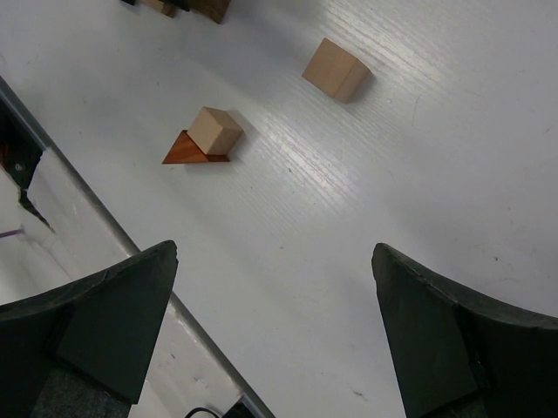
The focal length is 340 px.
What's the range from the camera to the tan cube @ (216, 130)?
28.3 centimetres
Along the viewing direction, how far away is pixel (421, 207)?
24.0 centimetres
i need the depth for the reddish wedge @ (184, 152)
30.5 centimetres
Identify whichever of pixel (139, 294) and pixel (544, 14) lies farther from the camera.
Pixel (544, 14)
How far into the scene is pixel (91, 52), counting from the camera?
39.2 centimetres
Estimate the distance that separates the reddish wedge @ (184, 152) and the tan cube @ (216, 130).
4.3 centimetres
